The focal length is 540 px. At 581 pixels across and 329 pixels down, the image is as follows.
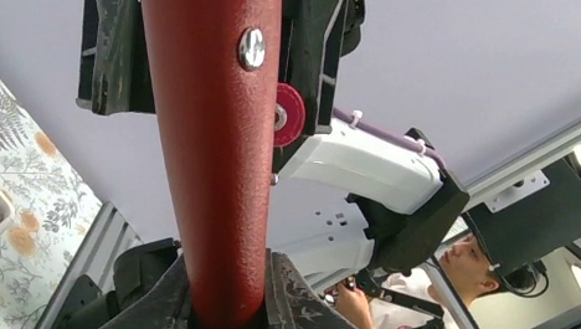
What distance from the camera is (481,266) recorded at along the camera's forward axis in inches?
42.15

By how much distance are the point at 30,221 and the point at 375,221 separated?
15.42 inches

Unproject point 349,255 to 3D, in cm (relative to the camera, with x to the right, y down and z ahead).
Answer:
(5.8, 9.2, 54.0)

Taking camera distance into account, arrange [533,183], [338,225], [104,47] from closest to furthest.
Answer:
[104,47], [338,225], [533,183]

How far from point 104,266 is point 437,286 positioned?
0.661 m

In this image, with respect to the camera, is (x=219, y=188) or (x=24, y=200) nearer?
(x=219, y=188)

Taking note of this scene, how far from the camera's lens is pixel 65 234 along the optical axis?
652 mm

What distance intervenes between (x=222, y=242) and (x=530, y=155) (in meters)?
0.866

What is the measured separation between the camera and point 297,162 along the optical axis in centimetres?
41.6

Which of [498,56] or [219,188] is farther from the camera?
[498,56]

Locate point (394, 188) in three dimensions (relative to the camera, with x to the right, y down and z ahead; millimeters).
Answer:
(93, 22, 496)

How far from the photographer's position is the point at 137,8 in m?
0.211

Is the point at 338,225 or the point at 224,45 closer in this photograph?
the point at 224,45

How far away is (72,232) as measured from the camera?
2.205 ft

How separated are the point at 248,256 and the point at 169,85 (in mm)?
35

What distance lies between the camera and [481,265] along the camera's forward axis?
1069 mm

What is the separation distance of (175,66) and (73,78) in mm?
754

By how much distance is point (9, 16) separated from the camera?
28.62 inches

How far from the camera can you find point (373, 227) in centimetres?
54.0

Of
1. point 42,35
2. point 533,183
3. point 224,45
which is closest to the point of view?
point 224,45

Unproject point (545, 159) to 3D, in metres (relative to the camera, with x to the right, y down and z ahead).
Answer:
(0.399, -0.006, 0.878)

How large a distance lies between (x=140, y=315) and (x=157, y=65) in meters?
0.043

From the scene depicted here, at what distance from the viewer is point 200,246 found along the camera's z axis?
3.76 inches
